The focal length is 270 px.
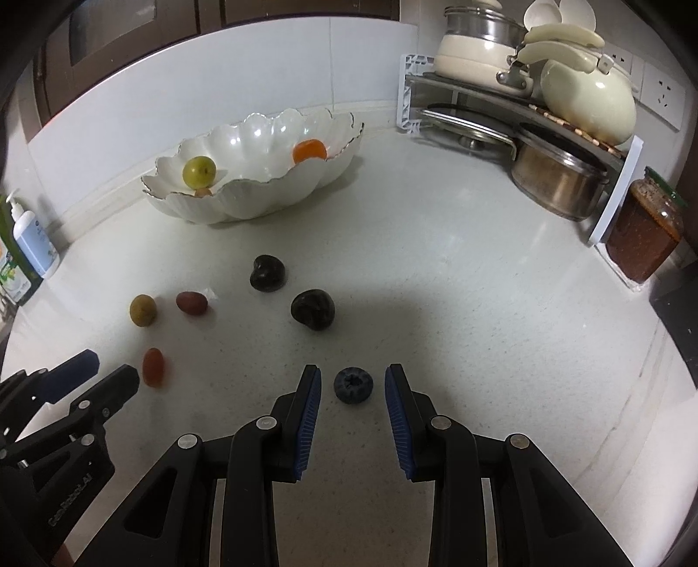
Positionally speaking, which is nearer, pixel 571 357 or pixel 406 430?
pixel 406 430

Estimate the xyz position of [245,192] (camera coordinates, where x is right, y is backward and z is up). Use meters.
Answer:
(-0.089, -0.198, 0.089)

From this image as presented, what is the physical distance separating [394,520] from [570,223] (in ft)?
1.334

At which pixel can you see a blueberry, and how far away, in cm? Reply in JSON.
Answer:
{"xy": [353, 384], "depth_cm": 14.6}

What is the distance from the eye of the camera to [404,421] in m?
0.080

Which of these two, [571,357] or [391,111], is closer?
[571,357]

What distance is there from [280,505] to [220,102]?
20.23 inches

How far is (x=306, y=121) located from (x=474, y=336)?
38.0cm

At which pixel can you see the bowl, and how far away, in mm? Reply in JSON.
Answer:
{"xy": [244, 200], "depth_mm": 208}

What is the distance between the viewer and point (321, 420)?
0.146 m

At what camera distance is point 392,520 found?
10.7 centimetres

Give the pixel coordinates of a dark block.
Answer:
[675,305]

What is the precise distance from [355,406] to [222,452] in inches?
3.86

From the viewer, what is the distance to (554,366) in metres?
0.158

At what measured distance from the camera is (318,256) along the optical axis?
0.752ft

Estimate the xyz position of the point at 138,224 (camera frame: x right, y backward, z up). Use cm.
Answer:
(-31.4, -29.1, 11.0)

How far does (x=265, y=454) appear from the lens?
65 mm

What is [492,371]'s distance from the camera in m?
0.161

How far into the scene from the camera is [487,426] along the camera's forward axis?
0.453 ft

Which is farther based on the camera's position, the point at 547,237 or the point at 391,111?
the point at 391,111
